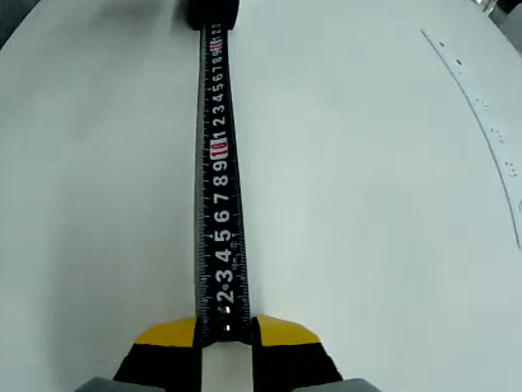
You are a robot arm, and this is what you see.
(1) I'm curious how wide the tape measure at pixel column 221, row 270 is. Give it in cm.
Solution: Looks like 2.3 cm.
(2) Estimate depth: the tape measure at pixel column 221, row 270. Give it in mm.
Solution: About 123 mm.
